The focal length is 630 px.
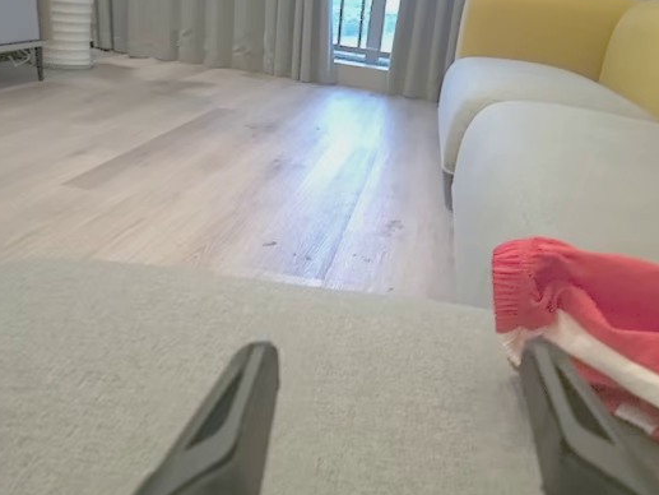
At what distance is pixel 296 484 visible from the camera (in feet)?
0.773

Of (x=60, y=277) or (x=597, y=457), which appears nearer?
(x=597, y=457)

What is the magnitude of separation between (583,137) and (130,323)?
3.136ft

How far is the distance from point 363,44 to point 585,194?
10.313 ft

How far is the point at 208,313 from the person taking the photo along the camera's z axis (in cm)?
37.3

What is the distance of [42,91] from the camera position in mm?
2592

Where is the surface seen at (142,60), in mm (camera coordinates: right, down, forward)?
(-989, -987, 3547)

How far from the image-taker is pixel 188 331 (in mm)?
348

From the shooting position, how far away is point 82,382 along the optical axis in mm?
297

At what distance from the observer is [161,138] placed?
213.9cm

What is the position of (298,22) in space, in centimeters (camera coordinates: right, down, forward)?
(-15.7, -121.4, 355.2)

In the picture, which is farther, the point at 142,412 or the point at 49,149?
the point at 49,149

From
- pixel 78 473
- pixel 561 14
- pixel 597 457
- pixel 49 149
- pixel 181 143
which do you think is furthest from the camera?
pixel 561 14

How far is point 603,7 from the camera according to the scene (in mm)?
2470

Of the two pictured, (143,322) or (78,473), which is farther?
(143,322)

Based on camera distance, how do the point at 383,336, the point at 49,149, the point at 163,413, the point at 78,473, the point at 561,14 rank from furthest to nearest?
1. the point at 561,14
2. the point at 49,149
3. the point at 383,336
4. the point at 163,413
5. the point at 78,473

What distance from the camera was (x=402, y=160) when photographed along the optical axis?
2.262 meters

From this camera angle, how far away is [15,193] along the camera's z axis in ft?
5.114

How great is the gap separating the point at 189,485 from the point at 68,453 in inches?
7.96

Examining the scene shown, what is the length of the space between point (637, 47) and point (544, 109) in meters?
1.063

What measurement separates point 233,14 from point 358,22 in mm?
689

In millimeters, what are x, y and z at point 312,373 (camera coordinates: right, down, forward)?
(-8, 63, 311)

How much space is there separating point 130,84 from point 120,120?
69.6 cm
